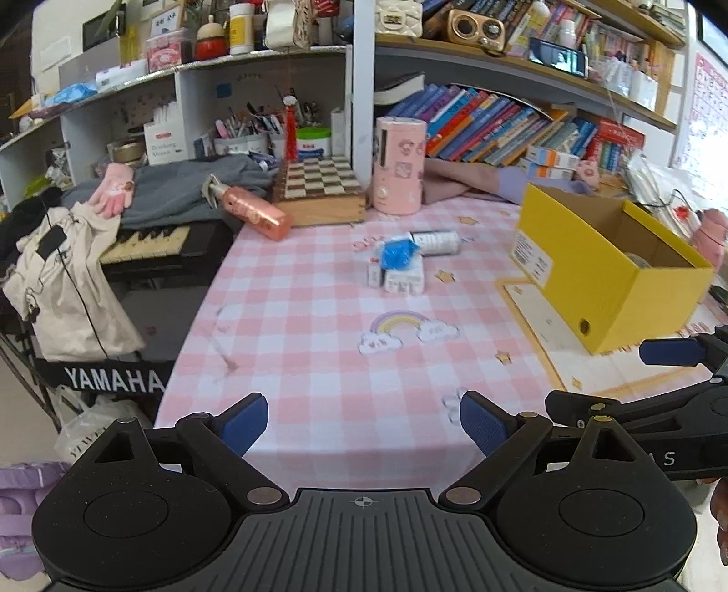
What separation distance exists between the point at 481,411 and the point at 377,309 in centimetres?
25.7

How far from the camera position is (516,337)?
0.339 meters

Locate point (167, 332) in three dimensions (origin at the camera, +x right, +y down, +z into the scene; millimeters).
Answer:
(-675, 60, 1013)

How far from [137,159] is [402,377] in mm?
931

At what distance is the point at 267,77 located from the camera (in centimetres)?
73.7

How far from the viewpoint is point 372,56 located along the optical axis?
518mm

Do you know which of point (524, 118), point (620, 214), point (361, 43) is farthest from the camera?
point (524, 118)

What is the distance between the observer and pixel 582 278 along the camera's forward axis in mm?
324

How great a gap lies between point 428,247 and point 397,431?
0.873 ft

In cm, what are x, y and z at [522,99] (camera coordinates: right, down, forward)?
(38.0, -52.5, 64.7)

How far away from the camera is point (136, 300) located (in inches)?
35.81

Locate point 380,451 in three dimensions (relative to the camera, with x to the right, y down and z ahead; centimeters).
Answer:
(1.1, 10.3, 24.2)

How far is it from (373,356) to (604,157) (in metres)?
1.001

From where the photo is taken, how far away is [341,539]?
4.9 centimetres

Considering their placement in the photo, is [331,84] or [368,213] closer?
[368,213]

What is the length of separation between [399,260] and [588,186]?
666mm

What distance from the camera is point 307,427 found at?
9.97 inches

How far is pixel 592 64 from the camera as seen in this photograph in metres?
0.511

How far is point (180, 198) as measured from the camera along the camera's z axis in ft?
1.593

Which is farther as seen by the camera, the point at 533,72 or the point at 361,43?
the point at 533,72

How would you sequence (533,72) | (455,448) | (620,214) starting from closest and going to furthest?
(455,448) → (620,214) → (533,72)

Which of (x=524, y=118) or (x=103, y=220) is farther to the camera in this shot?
(x=524, y=118)

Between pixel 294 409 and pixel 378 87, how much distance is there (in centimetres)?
68.1
